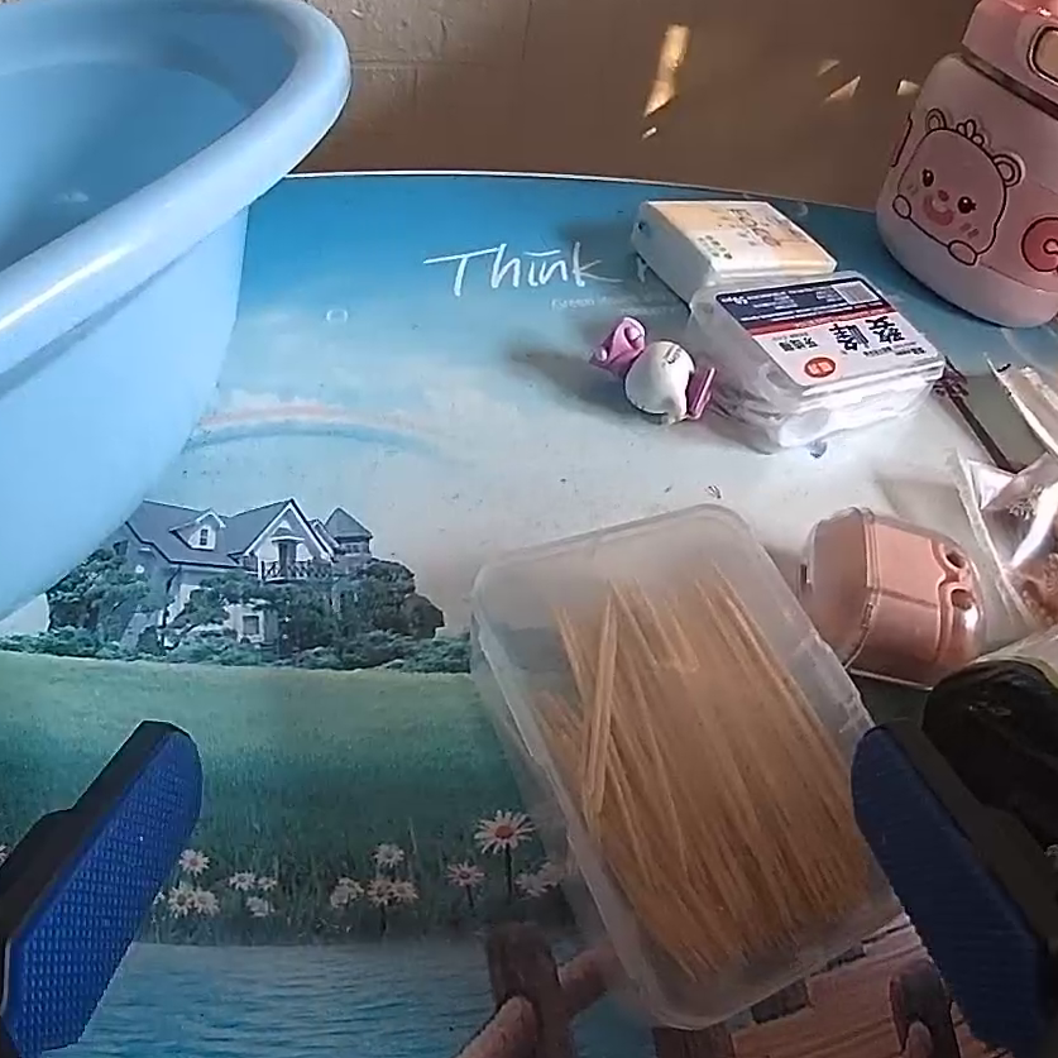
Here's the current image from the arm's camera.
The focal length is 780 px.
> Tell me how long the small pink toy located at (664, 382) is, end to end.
3.8 centimetres or so.
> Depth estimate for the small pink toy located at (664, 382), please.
Around 23.0 centimetres.
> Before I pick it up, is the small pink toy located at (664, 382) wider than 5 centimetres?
No
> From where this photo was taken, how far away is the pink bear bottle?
About 26.2 centimetres.
